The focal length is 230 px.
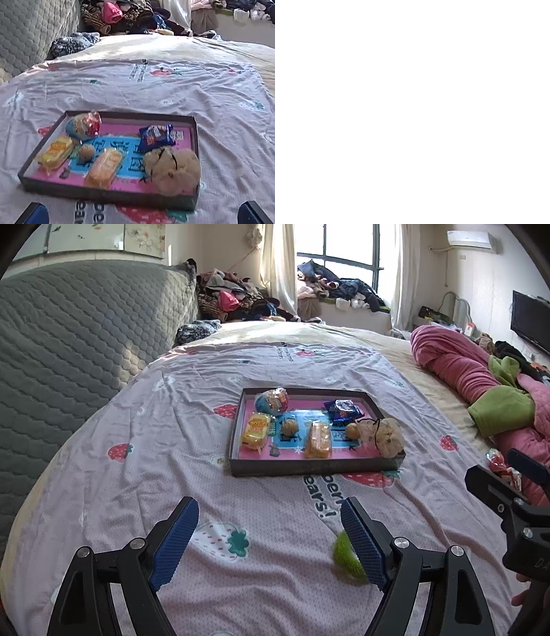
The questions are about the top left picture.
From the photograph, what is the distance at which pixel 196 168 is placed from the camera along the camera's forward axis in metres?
0.32

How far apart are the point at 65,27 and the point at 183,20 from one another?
1380mm

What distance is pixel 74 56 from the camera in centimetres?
121.4

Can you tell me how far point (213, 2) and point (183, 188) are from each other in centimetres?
269.4

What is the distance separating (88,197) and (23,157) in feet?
0.64

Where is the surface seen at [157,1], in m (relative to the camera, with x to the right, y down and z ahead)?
(0.218, -1.264, 2.377)

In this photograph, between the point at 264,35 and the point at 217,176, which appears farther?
the point at 264,35

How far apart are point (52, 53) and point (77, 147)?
100.8cm

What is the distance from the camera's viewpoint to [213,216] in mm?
290

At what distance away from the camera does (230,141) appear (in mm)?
448

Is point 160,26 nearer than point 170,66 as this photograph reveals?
No

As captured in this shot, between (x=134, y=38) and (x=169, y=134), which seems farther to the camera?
(x=134, y=38)

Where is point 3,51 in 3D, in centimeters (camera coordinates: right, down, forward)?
(-62.1, -29.7, 91.2)

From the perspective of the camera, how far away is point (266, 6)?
231.1 cm

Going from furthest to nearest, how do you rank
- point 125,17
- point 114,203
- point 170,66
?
1. point 125,17
2. point 170,66
3. point 114,203

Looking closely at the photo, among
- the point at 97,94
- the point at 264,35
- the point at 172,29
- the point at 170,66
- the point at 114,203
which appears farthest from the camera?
the point at 264,35

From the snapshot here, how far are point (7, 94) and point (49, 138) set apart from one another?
0.39m

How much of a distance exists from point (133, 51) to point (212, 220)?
104.7 centimetres

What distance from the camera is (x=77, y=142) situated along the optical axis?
0.46m

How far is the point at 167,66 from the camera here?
889mm

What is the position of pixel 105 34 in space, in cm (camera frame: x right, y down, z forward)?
(-26.0, -63.1, 178.6)

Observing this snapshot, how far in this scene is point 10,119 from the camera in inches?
22.70

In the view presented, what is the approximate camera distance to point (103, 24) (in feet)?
5.72
